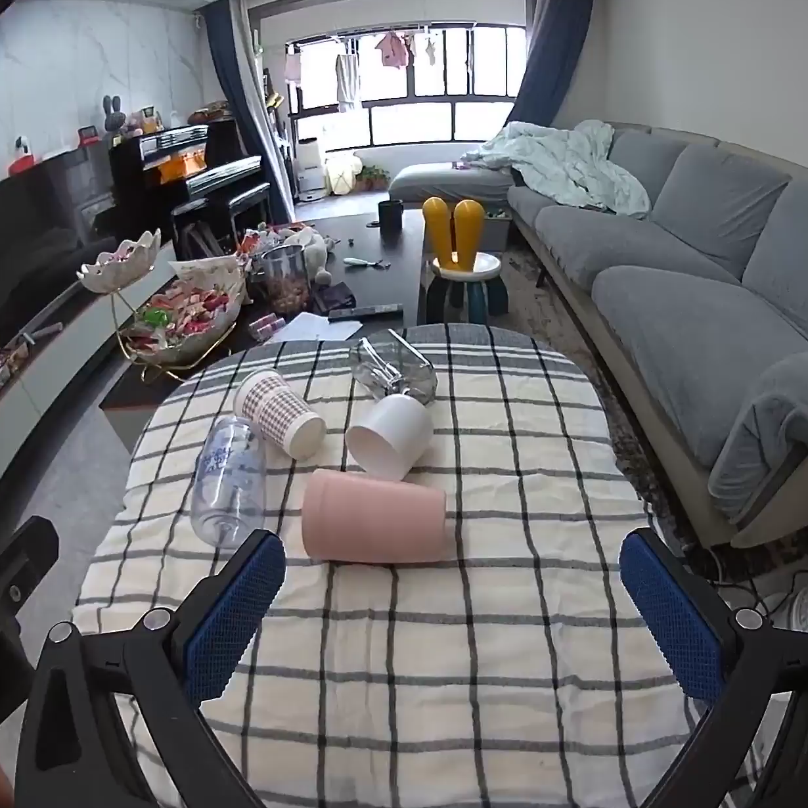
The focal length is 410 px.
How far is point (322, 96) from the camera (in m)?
3.264
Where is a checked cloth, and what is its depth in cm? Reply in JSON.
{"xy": [502, 678], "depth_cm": 24.7}
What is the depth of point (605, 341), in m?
1.118
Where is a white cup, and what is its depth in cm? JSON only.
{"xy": [385, 441], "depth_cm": 34.4}
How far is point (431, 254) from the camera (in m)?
1.384
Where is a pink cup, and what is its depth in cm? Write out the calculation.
Location: (356, 517)
Edge pixels: (301, 512), (444, 524)
Size in the image = sqrt((444 - 301)^2 + (524 - 512)^2) = 144 px
True size ≈ 10.6 cm
Depth = focal length * true size / size in the image = 410 * 10.6 / 144 = 30.2 cm
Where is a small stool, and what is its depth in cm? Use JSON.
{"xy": [487, 266], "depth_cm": 141.1}
